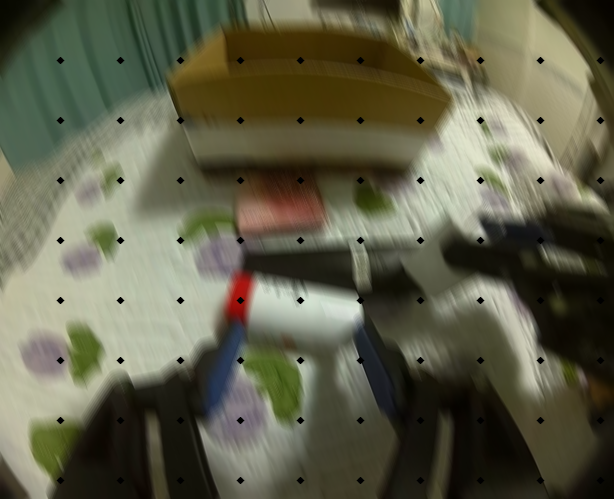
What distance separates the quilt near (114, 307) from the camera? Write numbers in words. Thirteen centimetres.
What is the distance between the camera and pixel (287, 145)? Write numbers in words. Seventeen centimetres.
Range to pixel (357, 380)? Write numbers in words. Twelve centimetres.
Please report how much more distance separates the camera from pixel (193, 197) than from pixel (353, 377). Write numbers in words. Seven centimetres.
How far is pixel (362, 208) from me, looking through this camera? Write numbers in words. Nineteen centimetres.
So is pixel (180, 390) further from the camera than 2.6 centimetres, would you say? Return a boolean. True
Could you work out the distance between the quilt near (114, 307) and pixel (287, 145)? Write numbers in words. Eighteen centimetres.
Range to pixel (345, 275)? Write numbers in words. Fifteen centimetres.
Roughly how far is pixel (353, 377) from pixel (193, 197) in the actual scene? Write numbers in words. Nineteen centimetres.
